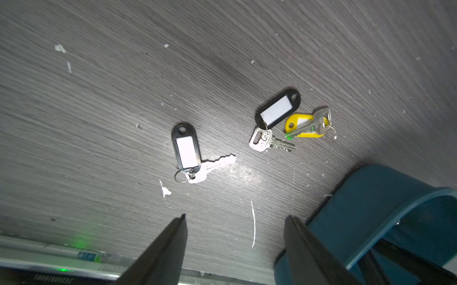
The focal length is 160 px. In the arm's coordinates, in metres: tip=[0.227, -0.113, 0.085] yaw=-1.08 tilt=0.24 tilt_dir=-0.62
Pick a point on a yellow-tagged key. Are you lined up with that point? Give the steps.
Yellow-tagged key: at (297, 120)
Spot straight below the gripper: (215, 163)
Error right in the picture ≈ 0.084 m
Error up in the picture ≈ 0.038 m
Picture right, in the arm's axes = (cos(yaw), sin(yaw)) = (cos(-1.08), sin(-1.08)) = (0.471, -0.882)
Picture up, in the arm's axes = (-sin(yaw), cos(yaw)) = (0.882, 0.471)
Move = error right × picture right + error up × picture up = 0.084 × (0.471, -0.882) + 0.038 × (0.882, 0.471) = (0.073, -0.056) m
Goal = tip + move = (0.227, -0.113) + (0.073, -0.056) = (0.300, -0.169) m
Length of the move = √(0.073² + (-0.056)²) = 0.092 m
Lined up (within 0.02 m)? 0.092 ≥ 0.02, so no
